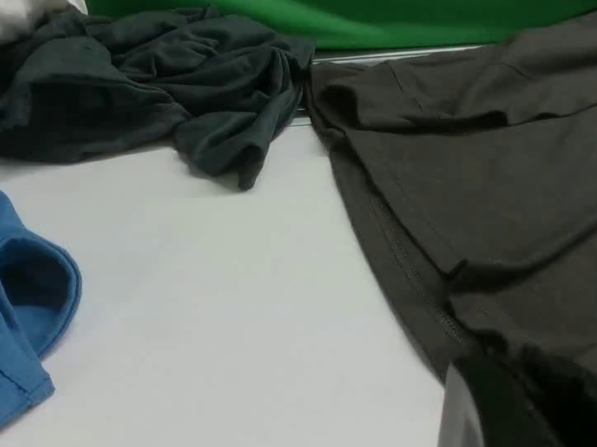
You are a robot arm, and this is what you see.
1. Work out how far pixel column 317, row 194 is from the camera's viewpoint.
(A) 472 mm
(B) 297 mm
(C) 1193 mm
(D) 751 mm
A
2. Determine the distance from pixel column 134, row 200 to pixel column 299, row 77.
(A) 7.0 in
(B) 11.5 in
A
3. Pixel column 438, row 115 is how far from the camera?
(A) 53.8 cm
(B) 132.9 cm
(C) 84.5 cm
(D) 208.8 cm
A
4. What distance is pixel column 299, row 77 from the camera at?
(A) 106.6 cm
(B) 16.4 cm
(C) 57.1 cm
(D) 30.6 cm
C
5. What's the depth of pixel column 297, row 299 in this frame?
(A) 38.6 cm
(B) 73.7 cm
A
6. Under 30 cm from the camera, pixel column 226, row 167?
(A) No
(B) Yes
A
